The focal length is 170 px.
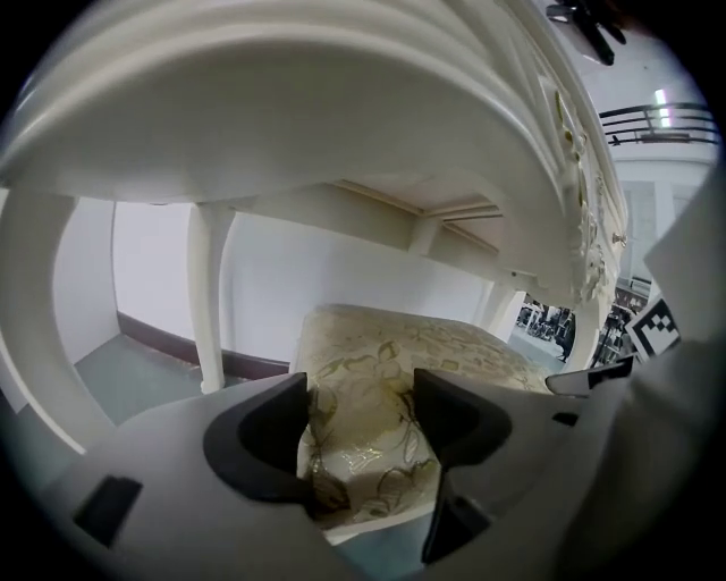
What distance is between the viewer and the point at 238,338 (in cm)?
48.7

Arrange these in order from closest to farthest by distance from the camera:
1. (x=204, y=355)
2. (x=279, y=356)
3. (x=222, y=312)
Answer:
(x=204, y=355)
(x=222, y=312)
(x=279, y=356)

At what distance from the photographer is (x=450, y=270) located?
0.543 meters

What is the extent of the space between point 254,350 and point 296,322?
19.2cm

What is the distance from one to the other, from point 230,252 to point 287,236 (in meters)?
0.167

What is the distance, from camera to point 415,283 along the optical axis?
53.3 cm

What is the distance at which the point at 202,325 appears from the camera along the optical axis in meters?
0.324

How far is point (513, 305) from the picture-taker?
0.635 metres

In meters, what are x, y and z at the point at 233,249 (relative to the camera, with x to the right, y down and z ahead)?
(-0.340, -0.115, 0.392)

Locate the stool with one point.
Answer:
(397, 353)

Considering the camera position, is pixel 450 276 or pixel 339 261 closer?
pixel 339 261

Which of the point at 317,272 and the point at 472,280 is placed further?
the point at 472,280

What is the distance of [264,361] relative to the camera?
1.762ft

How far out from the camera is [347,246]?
454 mm

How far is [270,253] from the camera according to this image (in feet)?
1.379

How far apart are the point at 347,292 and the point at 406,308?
8.15 inches

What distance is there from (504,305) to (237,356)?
0.979 m

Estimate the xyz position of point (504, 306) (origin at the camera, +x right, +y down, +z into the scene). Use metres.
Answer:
(0.534, 0.056, 0.522)

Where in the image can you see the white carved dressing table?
[285,103]
